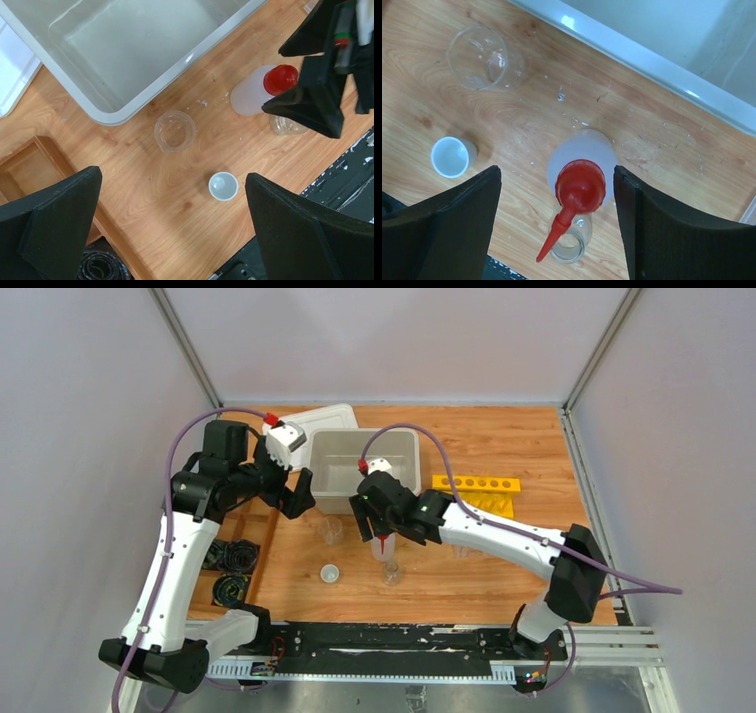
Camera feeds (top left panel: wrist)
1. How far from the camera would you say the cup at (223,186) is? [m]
0.401 m
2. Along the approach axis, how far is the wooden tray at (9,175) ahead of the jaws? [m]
0.128 m
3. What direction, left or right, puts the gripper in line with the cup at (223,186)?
right
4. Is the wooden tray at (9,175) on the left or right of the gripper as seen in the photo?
left
